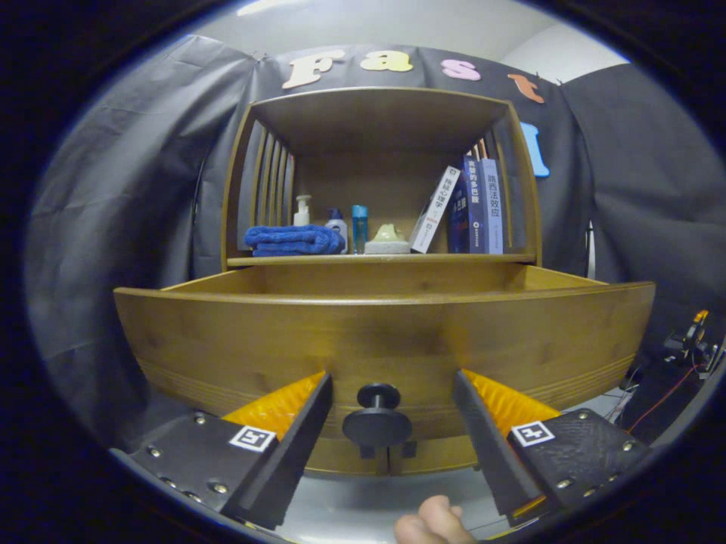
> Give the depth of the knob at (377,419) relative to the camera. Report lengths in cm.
10.8
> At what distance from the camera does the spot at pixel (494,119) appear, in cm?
42.0
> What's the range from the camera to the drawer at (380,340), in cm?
13.9
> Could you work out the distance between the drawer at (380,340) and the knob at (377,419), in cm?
5.3
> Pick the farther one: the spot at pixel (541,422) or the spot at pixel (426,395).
spot at pixel (426,395)
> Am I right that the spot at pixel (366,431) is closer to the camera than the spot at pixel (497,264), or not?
yep
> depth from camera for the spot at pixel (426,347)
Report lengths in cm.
13.7
